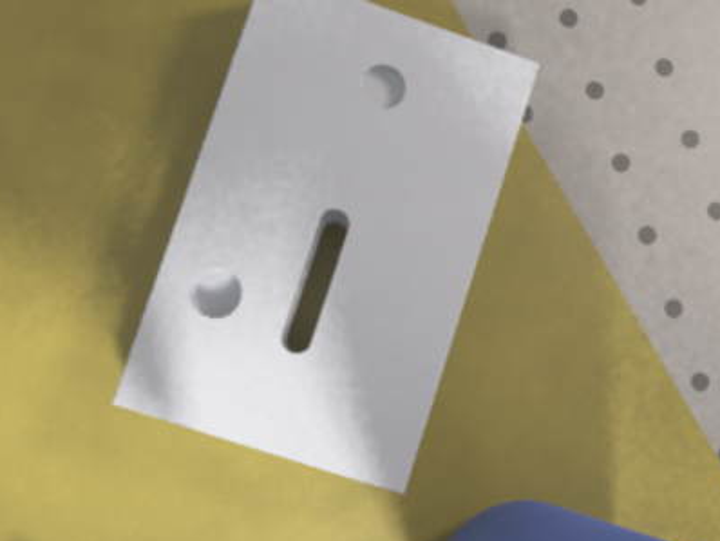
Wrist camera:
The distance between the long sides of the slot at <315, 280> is 9 millimeters.
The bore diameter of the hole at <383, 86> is 13 millimeters.
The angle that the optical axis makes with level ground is 82°.
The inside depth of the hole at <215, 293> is 9 millimeters.
